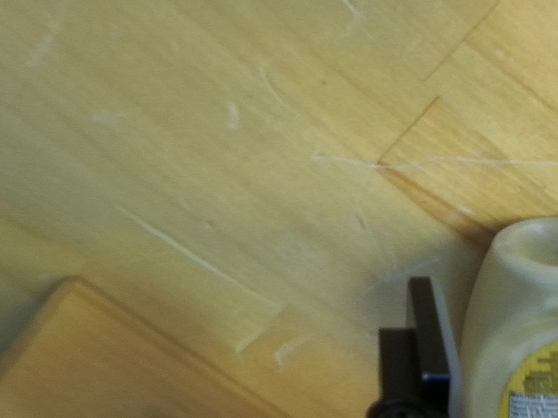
Tell me how far into the scene the table at <264, 69> sits, measured from the camera. Tell me briefly. 17.7 cm or so.
In three-dimensional space, how far apart are the point at <500, 249> and the table at <264, 69>? Tell me briefly. Best guess: 8.3 cm.
Are the camera and the point at <500, 249> less than 30 cm apart? True or false? true
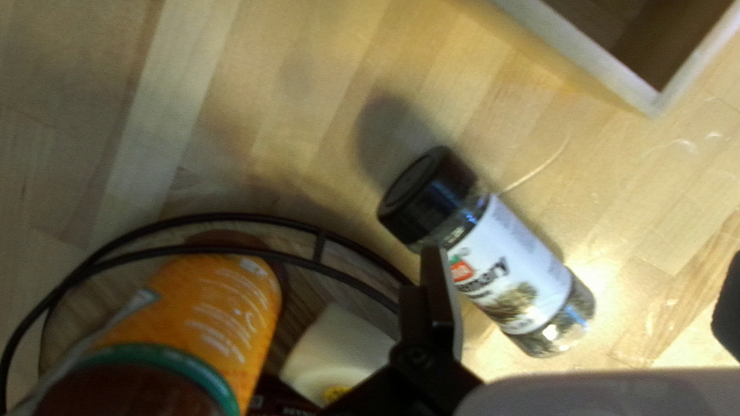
Tell me how far into the scene the condiment basket at <319, 248> sits, measured from the camera. Tell me briefly. 21.9 cm or so.
In three-dimensional space, how far apart are the loose spice jar at <518, 273> and the point at <324, 142>? Tell me briefly. Best guess: 10.7 cm.
Are the camera and the point at <4, 319> less than 50 cm apart? True or false? true
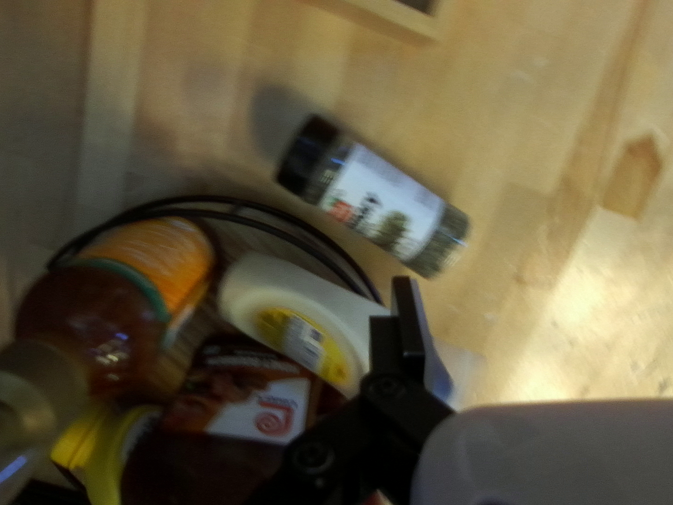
Tell me how far into the scene the black-capped spice jar at <380, 206> sits, measured from the camera. Tell me briefly. 26.0 cm or so.
In three-dimensional space, how far apart are the point at <355, 407> and the black-capped spice jar at <380, 206>? Tell me briefly. Best guess: 16.7 cm.
Are the camera and the point at <439, 198> less than 43 cm apart? True or false? true
